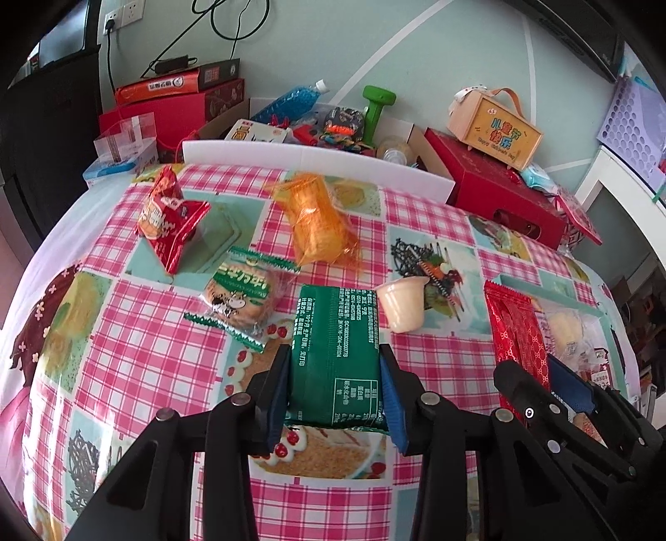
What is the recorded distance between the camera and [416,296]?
186 mm

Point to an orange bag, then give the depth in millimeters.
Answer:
(319, 225), 199 millimeters

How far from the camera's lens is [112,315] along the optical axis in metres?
0.157

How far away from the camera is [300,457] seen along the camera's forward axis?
13.4 cm

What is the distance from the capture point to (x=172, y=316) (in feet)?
0.563

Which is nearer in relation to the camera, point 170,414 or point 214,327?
point 170,414

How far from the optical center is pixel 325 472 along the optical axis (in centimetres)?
13.0

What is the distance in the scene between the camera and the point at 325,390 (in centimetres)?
10.0

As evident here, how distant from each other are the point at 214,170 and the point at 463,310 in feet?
1.051

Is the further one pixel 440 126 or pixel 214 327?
pixel 440 126

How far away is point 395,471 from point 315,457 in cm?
5.5

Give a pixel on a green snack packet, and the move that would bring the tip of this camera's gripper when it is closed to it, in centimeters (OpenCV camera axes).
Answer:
(336, 350), offset (0.2, -0.7, -2.1)

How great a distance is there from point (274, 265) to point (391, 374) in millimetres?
132

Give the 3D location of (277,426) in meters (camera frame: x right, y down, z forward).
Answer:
(-0.019, 0.048, 0.077)

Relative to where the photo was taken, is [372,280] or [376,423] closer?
[376,423]

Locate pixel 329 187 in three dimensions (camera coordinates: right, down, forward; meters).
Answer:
(-0.002, -0.084, 0.207)

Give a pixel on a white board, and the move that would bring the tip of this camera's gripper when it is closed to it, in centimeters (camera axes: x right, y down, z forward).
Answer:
(316,160), offset (-2.0, -20.1, 17.8)

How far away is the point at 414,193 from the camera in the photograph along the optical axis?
0.336 m

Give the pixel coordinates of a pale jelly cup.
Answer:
[402,304]

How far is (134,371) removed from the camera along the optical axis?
13.9 cm

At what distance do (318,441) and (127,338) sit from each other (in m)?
0.163

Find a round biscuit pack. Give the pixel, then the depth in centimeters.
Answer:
(242, 296), 17.3 centimeters

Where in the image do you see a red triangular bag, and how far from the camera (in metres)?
(169,219), 0.171 metres
